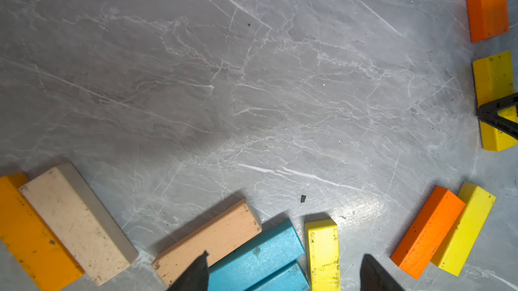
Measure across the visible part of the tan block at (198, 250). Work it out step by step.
True size: about 8.9 cm
Edge pixels: (159, 276), (253, 214)
Size in pixels = sqrt((253 - 159)^2 + (276 - 214)^2) = 113 px
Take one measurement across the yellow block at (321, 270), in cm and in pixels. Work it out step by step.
True size: about 3.0 cm
Edge pixels: (309, 272), (340, 269)
Size in pixels = sqrt((340 - 309)^2 + (272 - 269)^2) = 31 px
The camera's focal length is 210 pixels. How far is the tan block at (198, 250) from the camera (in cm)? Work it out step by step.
Depth = focal length * true size / size in pixels = 210 * 8.9 / 113 = 16.5 cm
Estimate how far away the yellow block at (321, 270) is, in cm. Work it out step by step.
Depth = focal length * true size / size in pixels = 210 * 3.0 / 31 = 20.3 cm
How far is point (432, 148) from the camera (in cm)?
21.8
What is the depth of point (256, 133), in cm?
18.6
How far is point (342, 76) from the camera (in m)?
0.194
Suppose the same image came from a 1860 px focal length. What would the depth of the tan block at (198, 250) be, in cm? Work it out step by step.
Depth = focal length * true size / size in pixels = 1860 * 8.9 / 113 = 146.5 cm
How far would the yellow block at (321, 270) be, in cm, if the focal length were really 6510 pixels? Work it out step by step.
Depth = focal length * true size / size in pixels = 6510 * 3.0 / 31 = 630.0 cm
